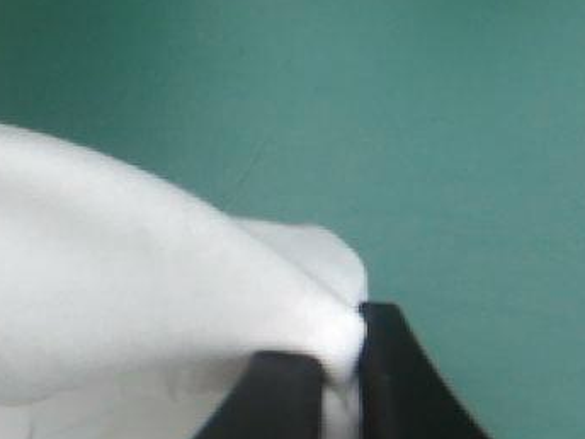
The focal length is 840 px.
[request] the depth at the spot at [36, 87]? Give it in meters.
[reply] About 0.282m
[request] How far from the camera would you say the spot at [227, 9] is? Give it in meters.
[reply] About 0.287m
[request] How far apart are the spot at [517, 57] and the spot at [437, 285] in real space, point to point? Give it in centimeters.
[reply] About 8.4cm
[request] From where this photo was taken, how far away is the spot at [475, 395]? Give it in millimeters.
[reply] About 262mm
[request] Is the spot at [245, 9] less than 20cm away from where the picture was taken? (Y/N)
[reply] N
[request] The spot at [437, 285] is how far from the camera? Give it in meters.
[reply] About 0.268m
